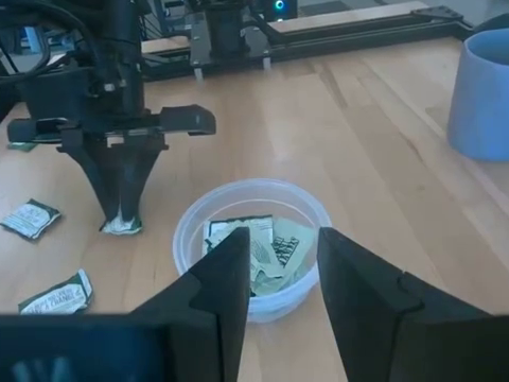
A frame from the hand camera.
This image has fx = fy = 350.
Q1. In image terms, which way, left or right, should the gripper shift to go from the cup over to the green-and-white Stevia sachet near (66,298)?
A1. left

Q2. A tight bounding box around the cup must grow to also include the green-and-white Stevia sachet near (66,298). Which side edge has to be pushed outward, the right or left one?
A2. left

